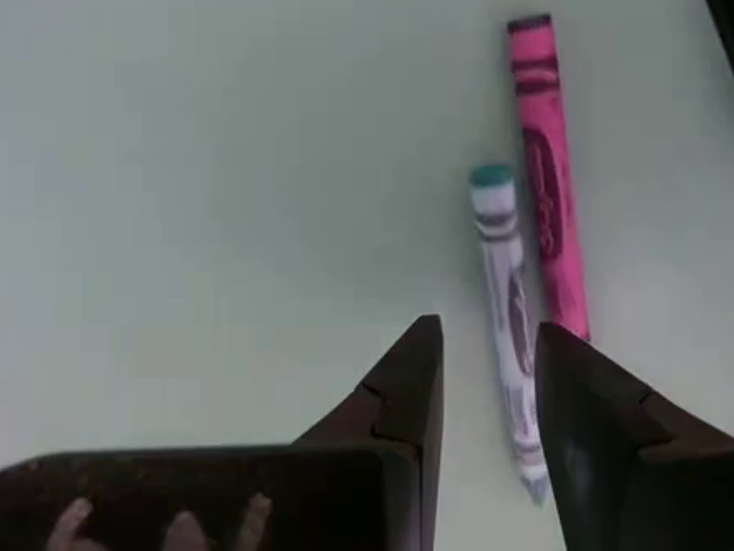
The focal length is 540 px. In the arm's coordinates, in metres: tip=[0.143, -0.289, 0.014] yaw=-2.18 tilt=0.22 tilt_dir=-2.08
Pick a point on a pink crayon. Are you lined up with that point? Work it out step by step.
Pink crayon: at (543, 170)
Where the gripper would land: (462, 298)
Offset right in the image ≈ 0.017 m
Offset up in the image ≈ 0.032 m
Image right, in the arm's axes = (cos(yaw), sin(yaw)) = (cos(-2.18), sin(-2.18)) = (-0.572, -0.820)
Image up, in the arm's axes = (-sin(yaw), cos(yaw)) = (0.820, -0.572)
Move = offset right × image right + offset up × image up = 0.017 × (-0.572, -0.820) + 0.032 × (0.820, -0.572) = (0.017, -0.032) m
Target = tip + move = (0.143, -0.289) + (0.017, -0.032) = (0.160, -0.321) m
Distance to move = √(0.017² + (-0.032)²) = 0.036 m
Lined up (within 0.02 m)? 0.036 ≥ 0.02, so no
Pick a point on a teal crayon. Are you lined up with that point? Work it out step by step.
Teal crayon: at (507, 331)
Where the gripper would land: (462, 298)
Offset right in the image ≈ 0.010 m
Offset up in the image ≈ -0.008 m
Image right, in the arm's axes = (cos(yaw), sin(yaw)) = (cos(-2.18), sin(-2.18)) = (-0.572, -0.820)
Image up, in the arm's axes = (-sin(yaw), cos(yaw)) = (0.820, -0.572)
Move = offset right × image right + offset up × image up = 0.010 × (-0.572, -0.820) + (-0.008) × (0.820, -0.572) = (-0.012, -0.004) m
Target = tip + move = (0.143, -0.289) + (-0.012, -0.004) = (0.131, -0.293) m
Distance to move = √((-0.012)² + (-0.004)²) = 0.013 m
Lined up (within 0.02 m)? 0.013 < 0.02, so yes
